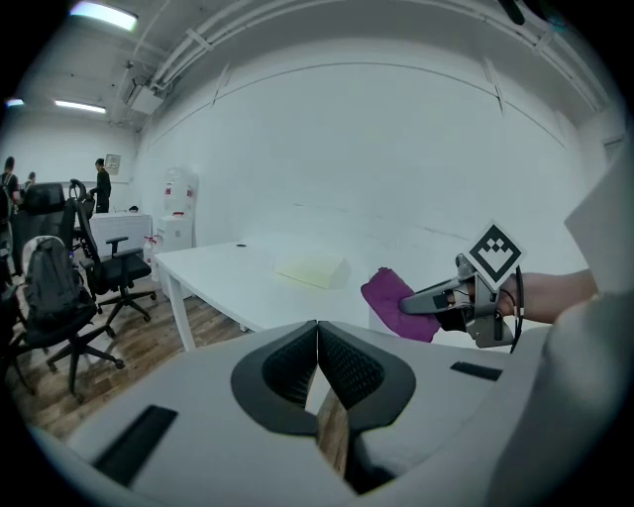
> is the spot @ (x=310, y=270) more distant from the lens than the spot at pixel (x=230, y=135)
No.
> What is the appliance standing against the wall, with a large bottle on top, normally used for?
It is normally used for dispensing drinking water.
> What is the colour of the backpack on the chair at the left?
The backpack is grey.
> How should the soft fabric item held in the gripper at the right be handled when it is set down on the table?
It should be lowered until it rests on the table and then released gently so that it does not bunch up or slide off.
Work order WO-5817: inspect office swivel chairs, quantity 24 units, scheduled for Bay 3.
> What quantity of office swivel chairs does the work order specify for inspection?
24 units
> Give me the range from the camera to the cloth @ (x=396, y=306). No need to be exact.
About 0.22m.
